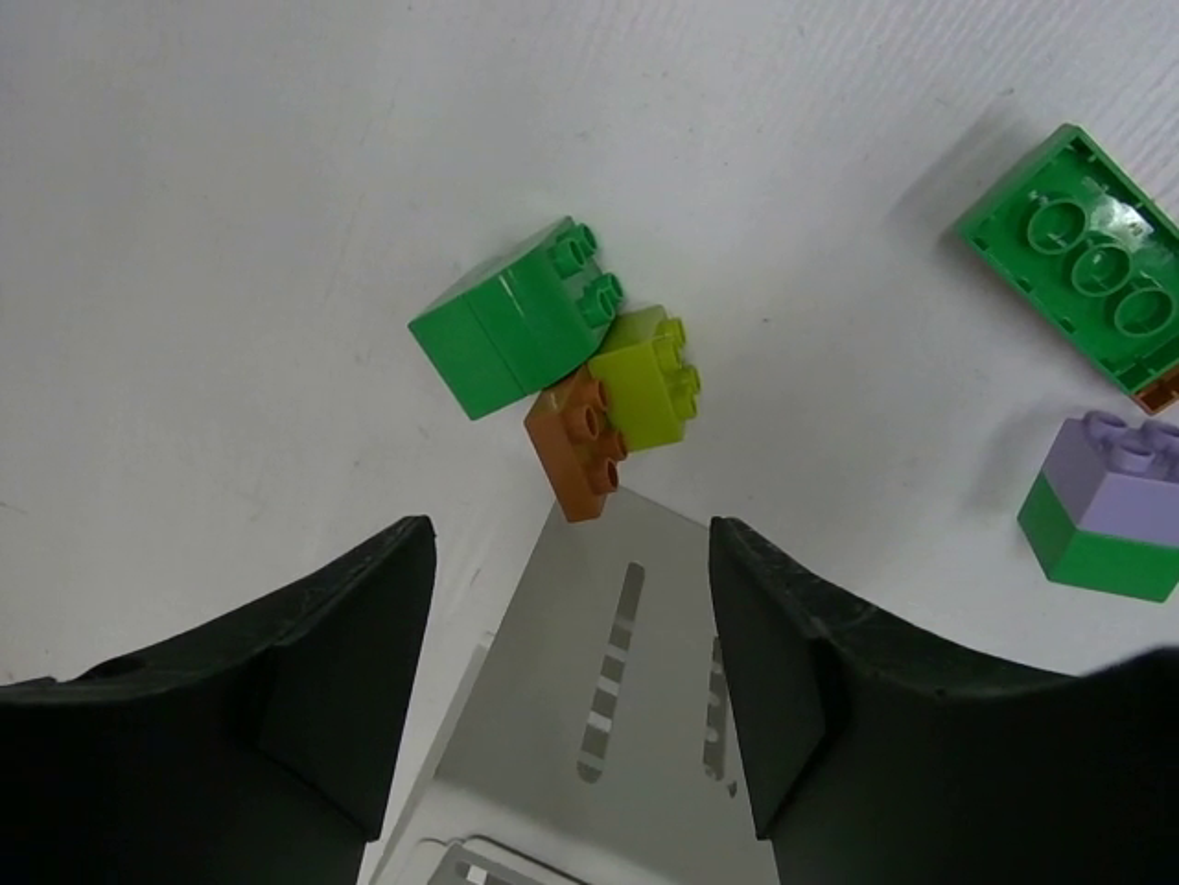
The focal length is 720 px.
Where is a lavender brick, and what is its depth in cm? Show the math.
Position in the image: (1111, 471)
Endpoints: (1107, 533), (1123, 423)
Span in the image = sqrt((1123 - 1107)**2 + (533 - 423)**2) = 111 px
Physical span ~ 3.1 cm
Distance = focal length * physical span / span in the image = 720 * 3.1 / 111 = 20.1 cm
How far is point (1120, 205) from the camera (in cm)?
16.6
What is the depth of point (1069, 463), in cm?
20.5
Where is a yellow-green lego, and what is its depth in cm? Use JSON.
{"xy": [653, 388], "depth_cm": 19.9}
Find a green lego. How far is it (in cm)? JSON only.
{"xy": [1108, 563], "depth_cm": 19.9}
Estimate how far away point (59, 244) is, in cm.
25.3
